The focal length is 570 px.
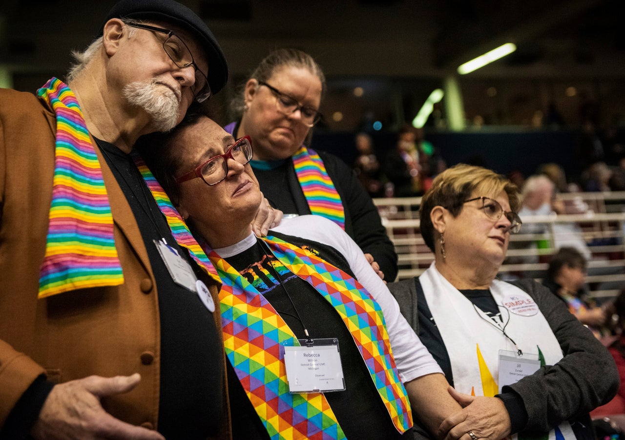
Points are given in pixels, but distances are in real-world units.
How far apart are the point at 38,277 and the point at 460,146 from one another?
10.4m

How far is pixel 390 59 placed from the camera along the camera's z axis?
36.5 feet

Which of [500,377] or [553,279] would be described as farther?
[553,279]

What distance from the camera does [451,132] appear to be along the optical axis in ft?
36.0

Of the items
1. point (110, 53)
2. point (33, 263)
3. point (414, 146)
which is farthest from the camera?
point (414, 146)

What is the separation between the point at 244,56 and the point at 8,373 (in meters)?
9.76

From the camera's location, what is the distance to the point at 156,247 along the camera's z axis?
1.41m

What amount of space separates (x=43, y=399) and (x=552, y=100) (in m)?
12.6

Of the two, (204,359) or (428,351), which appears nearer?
(204,359)

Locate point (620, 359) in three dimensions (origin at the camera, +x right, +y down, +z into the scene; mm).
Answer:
(1401, 635, 2592)

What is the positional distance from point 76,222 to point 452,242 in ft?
5.02

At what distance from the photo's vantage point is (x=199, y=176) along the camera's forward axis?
1.68 metres

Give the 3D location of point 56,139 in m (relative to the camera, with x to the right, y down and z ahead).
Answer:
(-0.60, -0.19, 1.33)

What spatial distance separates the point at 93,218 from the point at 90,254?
0.09 meters

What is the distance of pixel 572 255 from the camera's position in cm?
458

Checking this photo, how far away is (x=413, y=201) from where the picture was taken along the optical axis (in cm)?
604

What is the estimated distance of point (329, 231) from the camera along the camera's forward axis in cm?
195

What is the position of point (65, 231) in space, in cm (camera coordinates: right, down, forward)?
(-52, 2, 120)

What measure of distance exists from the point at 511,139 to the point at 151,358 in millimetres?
11097

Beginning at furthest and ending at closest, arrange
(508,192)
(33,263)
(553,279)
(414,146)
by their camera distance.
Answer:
(414,146)
(553,279)
(508,192)
(33,263)

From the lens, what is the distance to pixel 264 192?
90.9 inches

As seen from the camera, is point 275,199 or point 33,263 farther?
point 275,199

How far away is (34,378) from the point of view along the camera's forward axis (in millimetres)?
1079
